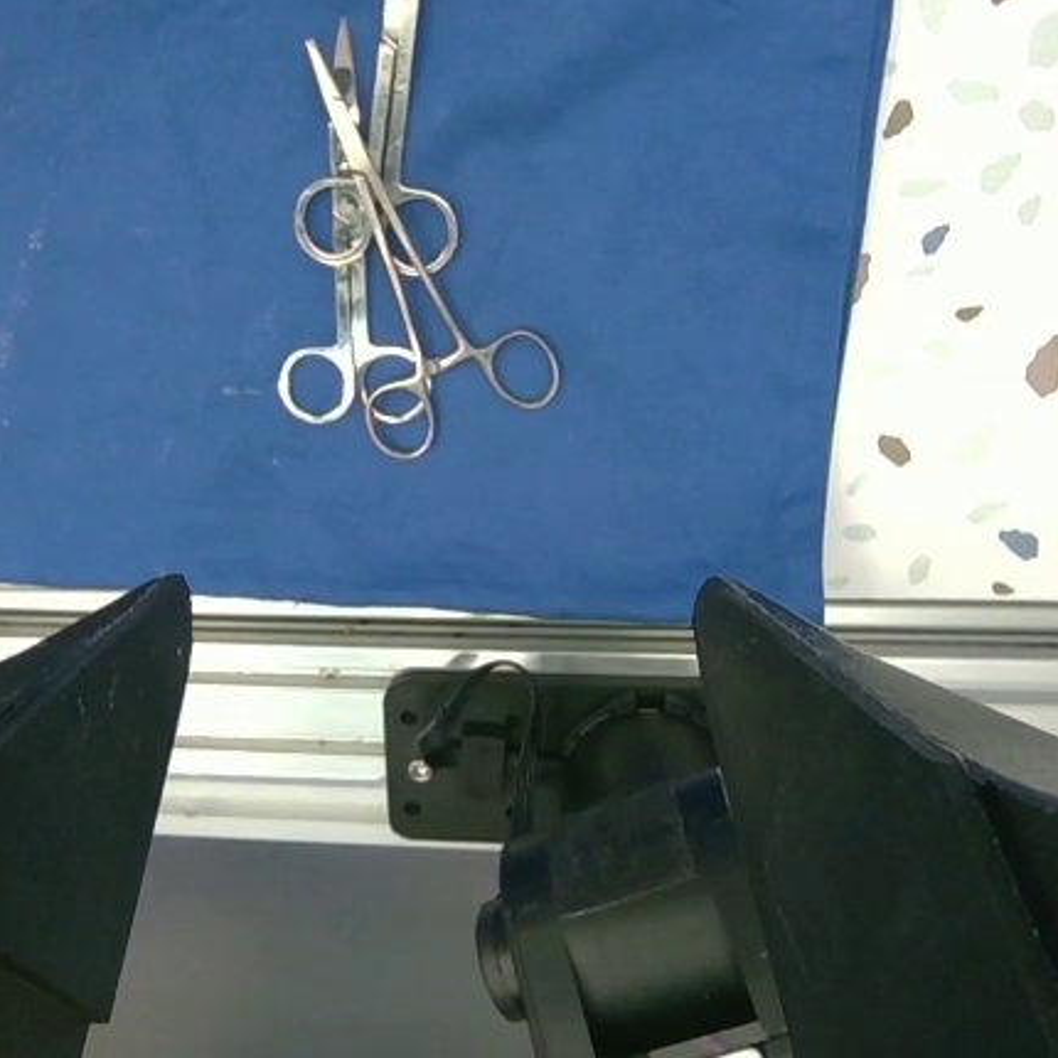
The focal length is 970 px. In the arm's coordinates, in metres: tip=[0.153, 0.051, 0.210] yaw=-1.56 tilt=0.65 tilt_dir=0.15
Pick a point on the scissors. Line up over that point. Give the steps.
Scissors: at (372, 195)
Spot straight below the gripper: (507, 401)
Offset right in the picture ≈ -0.046 m
Offset up in the picture ≈ 0.071 m
Picture right, in the arm's axes = (cos(yaw), sin(yaw)) = (cos(-1.56), sin(-1.56)) = (0.011, -1.000)
Picture up, in the arm's axes = (-sin(yaw), cos(yaw)) = (1.000, 0.011)
Move = offset right × picture right + offset up × picture up = -0.046 × (0.011, -1.000) + 0.071 × (1.000, 0.011) = (0.070, 0.047) m
Target = tip + move = (0.153, 0.051) + (0.070, 0.047) = (0.223, 0.098) m
Distance to move = √(0.070² + 0.047²) = 0.084 m
Lined up before moving (within 0.02 m)? 0.084 ≥ 0.02, so no
